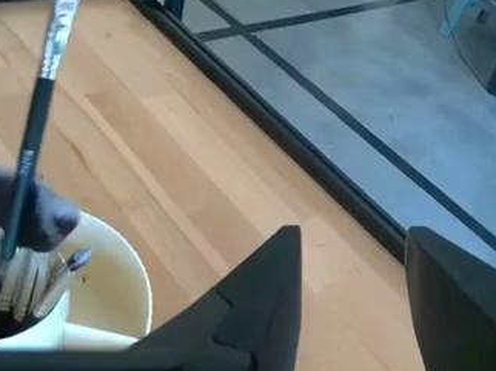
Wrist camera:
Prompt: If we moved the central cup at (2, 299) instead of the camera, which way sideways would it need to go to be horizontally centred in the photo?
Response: Right.

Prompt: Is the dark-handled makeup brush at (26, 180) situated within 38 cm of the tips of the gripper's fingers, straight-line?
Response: Yes.

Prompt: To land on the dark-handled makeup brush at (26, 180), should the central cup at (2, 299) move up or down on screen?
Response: Up.

